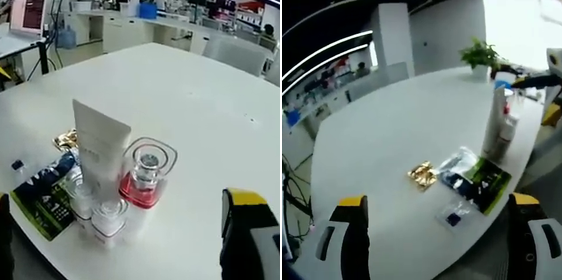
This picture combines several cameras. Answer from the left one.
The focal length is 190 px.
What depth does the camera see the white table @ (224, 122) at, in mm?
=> ~489 mm.
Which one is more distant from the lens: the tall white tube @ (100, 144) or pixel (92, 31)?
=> Pixel (92, 31).
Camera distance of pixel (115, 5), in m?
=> ~3.12 m.
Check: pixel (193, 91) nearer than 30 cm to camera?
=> No.
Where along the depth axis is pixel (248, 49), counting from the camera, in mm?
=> ~943 mm.
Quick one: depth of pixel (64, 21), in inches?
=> ~115 in.
